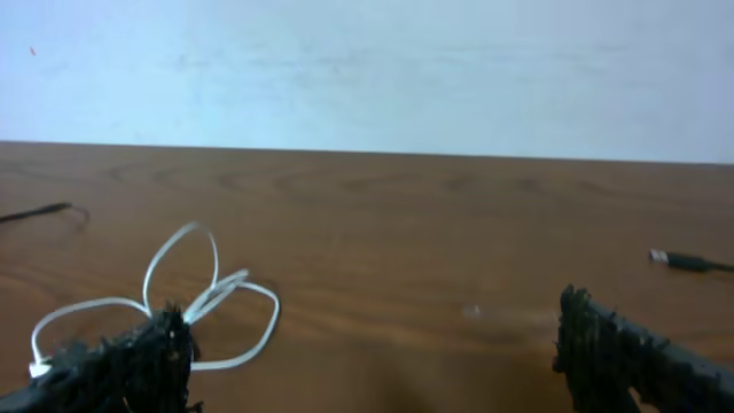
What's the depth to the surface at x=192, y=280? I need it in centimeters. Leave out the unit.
36.5
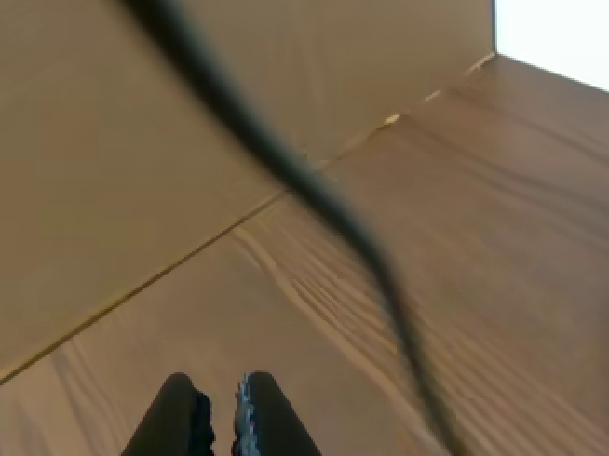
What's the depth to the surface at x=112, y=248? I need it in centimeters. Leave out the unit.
51.2
